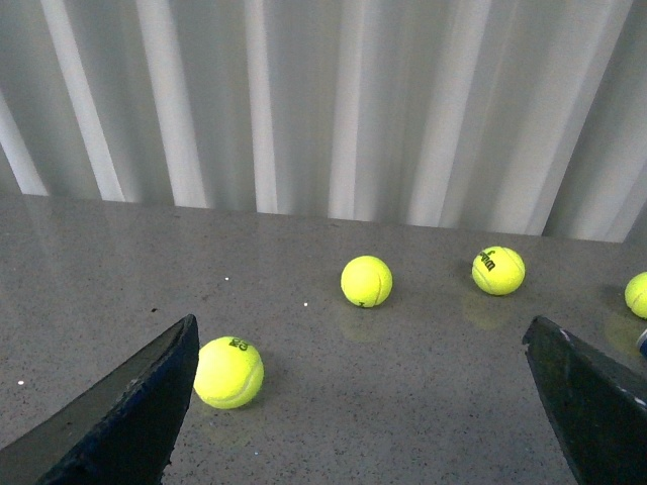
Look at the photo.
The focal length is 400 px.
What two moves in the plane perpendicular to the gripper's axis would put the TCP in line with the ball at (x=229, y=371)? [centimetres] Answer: Move 9.2 cm left and 20.7 cm down.
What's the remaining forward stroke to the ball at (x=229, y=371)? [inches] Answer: Around 7.1 in forward.
